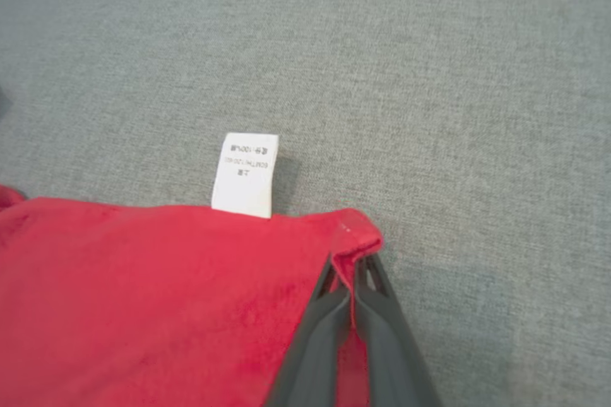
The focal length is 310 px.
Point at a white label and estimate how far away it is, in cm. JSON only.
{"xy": [243, 180], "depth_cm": 12.7}
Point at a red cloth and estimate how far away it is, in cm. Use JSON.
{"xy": [120, 310], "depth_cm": 12.7}
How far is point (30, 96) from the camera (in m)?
0.179
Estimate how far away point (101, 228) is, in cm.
13.9
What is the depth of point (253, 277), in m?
0.120
